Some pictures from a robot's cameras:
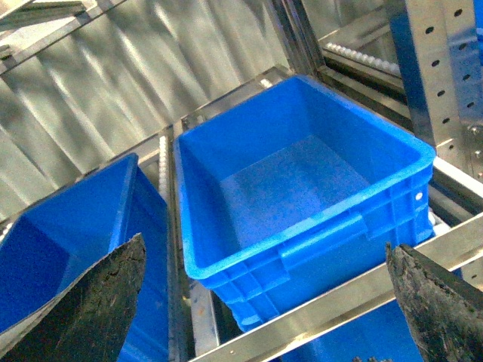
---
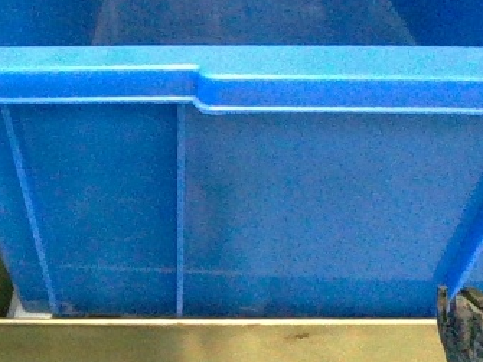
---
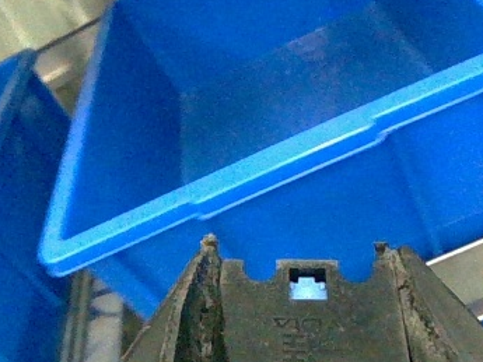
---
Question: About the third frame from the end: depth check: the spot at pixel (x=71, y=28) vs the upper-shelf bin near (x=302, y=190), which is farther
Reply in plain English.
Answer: The spot at pixel (x=71, y=28).

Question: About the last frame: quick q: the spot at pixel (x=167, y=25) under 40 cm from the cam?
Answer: No.

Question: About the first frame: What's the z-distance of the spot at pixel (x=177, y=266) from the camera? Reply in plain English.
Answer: Looks like 63.4 cm.

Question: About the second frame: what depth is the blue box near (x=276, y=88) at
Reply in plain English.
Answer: It's 18.9 cm away.

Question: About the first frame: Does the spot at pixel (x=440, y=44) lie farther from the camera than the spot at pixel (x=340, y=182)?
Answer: No.

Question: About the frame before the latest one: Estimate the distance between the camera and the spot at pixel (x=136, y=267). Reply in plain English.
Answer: Somewhere near 27.8 cm.

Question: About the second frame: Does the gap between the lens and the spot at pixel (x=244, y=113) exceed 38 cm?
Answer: No.

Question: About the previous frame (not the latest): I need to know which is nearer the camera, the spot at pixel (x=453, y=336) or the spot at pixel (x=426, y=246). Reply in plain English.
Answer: That would be the spot at pixel (x=453, y=336).

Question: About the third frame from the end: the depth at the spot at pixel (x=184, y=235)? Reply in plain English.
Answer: The spot at pixel (x=184, y=235) sits about 42.4 cm away.

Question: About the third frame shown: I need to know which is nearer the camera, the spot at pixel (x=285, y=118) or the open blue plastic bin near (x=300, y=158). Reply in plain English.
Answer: It's the open blue plastic bin near (x=300, y=158).

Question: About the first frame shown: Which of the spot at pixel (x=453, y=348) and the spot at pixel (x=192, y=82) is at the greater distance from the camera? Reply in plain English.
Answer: The spot at pixel (x=192, y=82) sits farther back.

